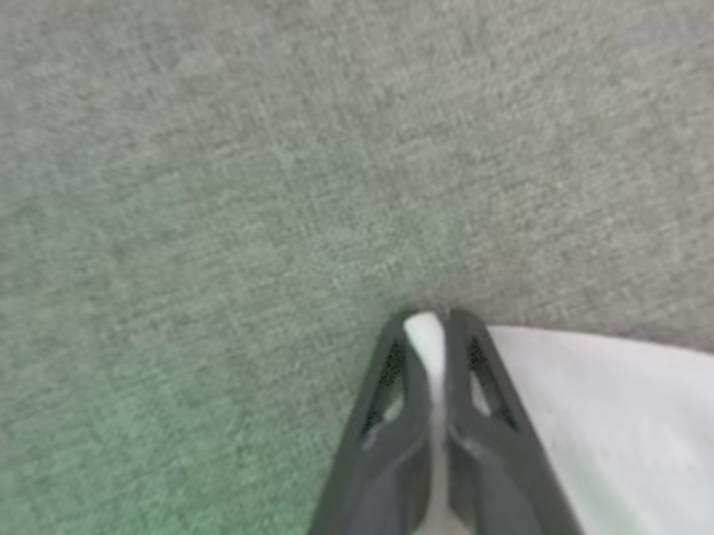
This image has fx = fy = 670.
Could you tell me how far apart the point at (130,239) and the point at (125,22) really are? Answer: approx 4.0 centimeters
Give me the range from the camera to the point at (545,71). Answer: 11.4 centimeters.
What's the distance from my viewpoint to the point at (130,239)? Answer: It's 12.2 centimeters away.
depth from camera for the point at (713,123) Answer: Roughly 11.0 centimeters from the viewpoint.
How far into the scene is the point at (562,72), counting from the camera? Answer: 11.3 centimeters or so.
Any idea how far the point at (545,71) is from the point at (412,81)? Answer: Around 2.4 centimeters, point to point.
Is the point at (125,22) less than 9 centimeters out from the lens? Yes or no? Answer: no
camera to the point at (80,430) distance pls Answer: Looks like 12.2 centimeters.
